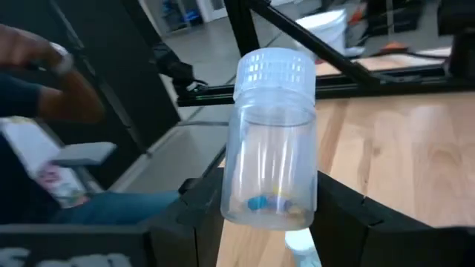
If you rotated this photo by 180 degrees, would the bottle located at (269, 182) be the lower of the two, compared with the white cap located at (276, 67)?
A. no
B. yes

A

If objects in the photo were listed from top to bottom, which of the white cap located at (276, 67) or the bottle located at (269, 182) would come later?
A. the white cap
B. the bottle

B

